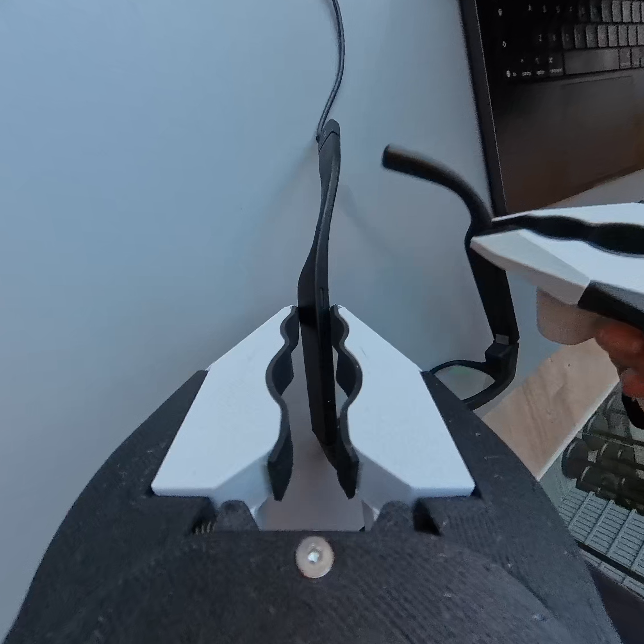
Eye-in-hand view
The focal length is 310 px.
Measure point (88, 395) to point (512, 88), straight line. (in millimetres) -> Looks like 343 mm.
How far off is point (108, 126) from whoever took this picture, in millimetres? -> Point (108, 126) sits about 145 mm away.
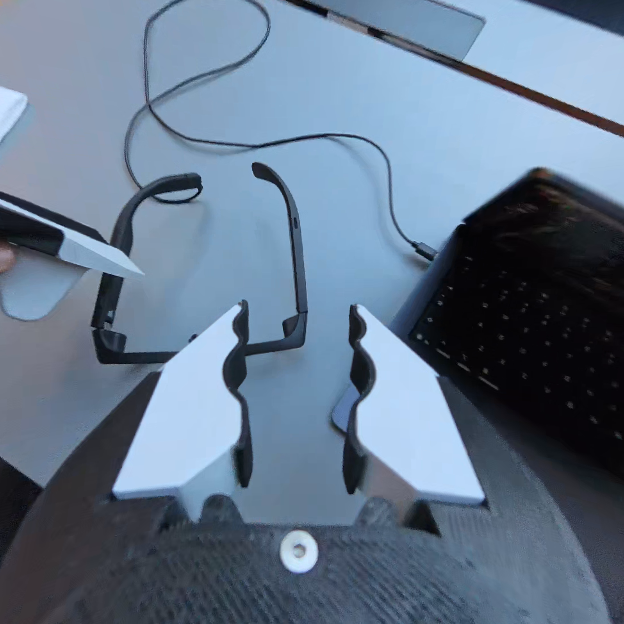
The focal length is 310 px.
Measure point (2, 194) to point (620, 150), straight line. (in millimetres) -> Looks like 572 mm.
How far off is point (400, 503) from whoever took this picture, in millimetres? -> Point (400, 503) sits about 63 mm away.
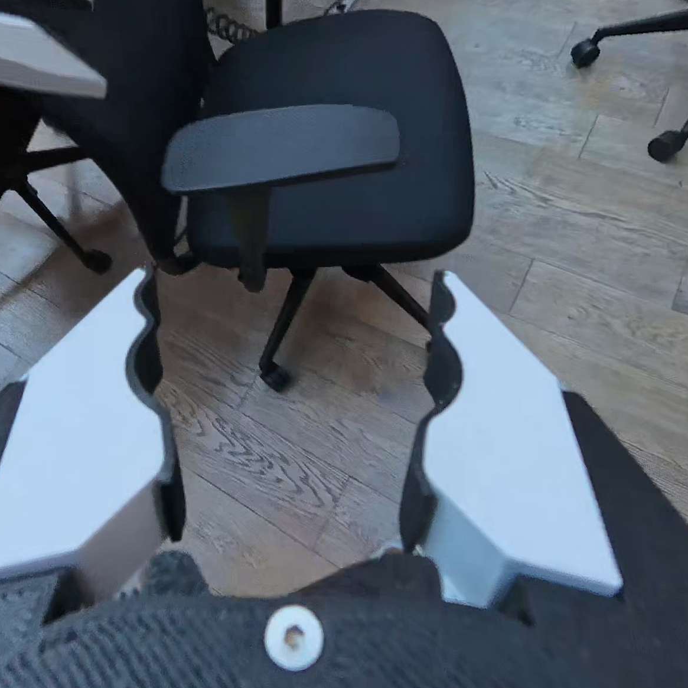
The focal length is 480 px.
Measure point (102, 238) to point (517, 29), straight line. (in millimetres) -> Looks like 1413 mm.
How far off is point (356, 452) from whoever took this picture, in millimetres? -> Point (356, 452) sits about 1078 mm away.
